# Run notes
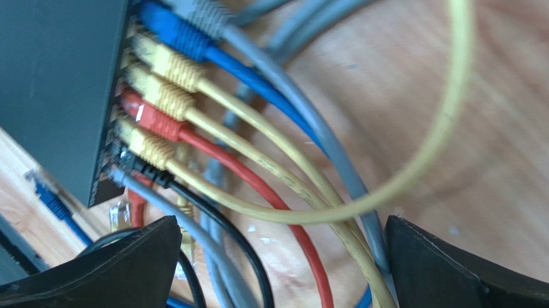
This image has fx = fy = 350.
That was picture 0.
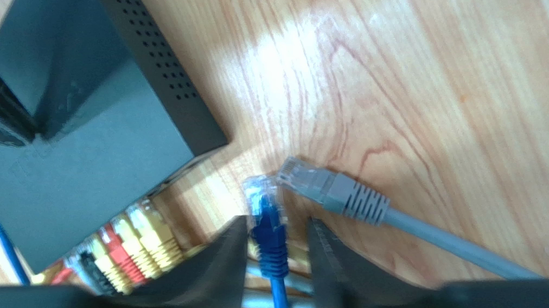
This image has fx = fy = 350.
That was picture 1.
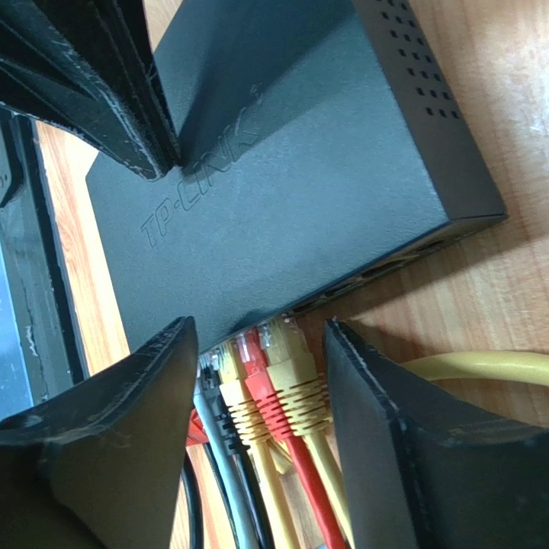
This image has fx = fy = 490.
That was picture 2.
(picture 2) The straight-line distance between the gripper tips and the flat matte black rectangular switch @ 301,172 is 2 inches.
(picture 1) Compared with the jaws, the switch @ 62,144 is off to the left.
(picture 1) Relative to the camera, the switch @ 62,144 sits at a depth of 6 inches.
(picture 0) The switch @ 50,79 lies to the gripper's left.
